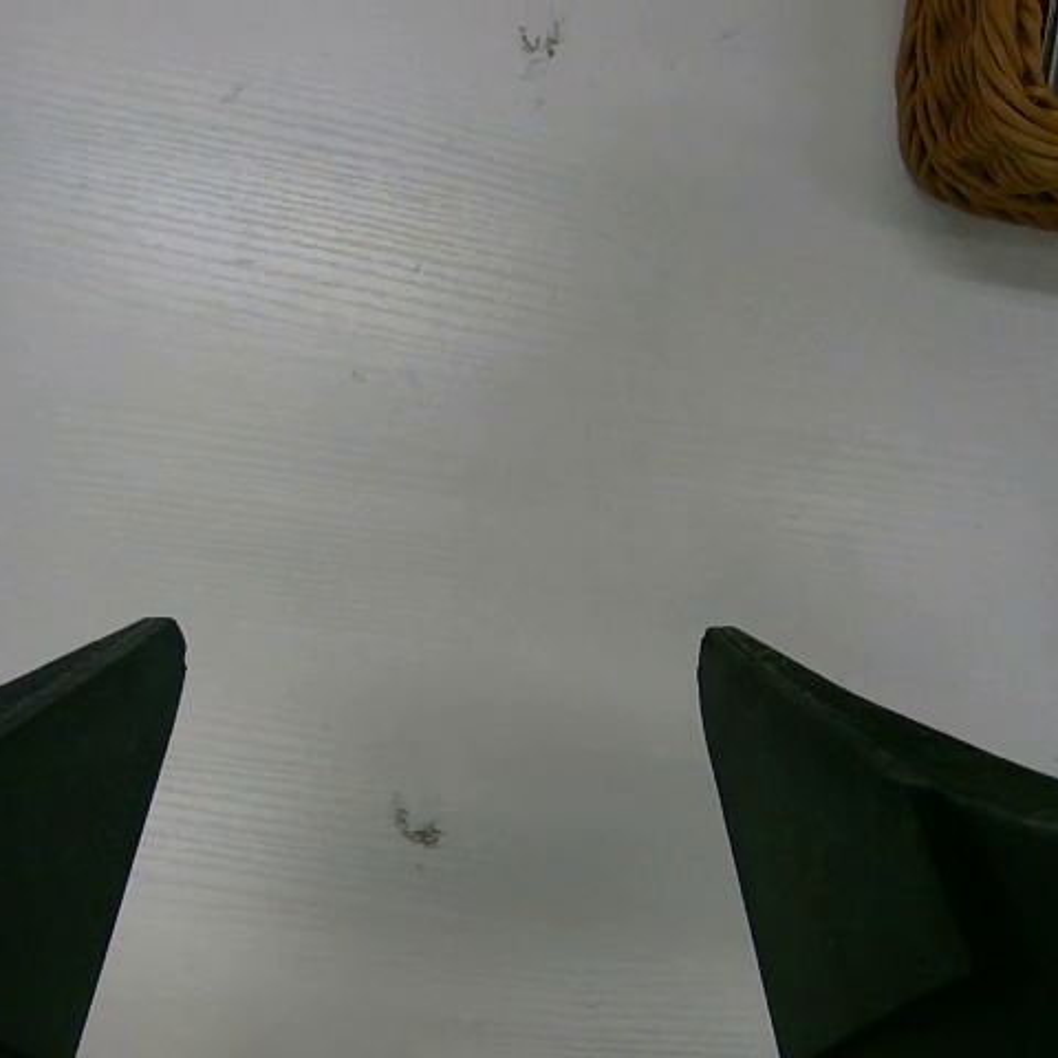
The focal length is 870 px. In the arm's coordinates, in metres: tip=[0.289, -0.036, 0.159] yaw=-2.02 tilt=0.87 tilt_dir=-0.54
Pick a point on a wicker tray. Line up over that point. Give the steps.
Wicker tray: at (992, 144)
Spot straight below the gripper: (409, 584)
Error right in the image ≈ 0.175 m
Error up in the image ≈ 0.135 m
Image right, in the arm's axes = (cos(yaw), sin(yaw)) = (cos(-2.02), sin(-2.02)) = (-0.434, -0.901)
Image up, in the arm's axes = (-sin(yaw), cos(yaw)) = (0.901, -0.434)
Move = error right × image right + error up × image up = 0.175 × (-0.434, -0.901) + 0.135 × (0.901, -0.434) = (0.046, -0.216) m
Goal = tip + move = (0.289, -0.036) + (0.046, -0.216) = (0.335, -0.252) m
Length of the move = √(0.046² + (-0.216)²) = 0.221 m
Lined up to begin with (within 0.02 m)? 0.221 ≥ 0.02, so no
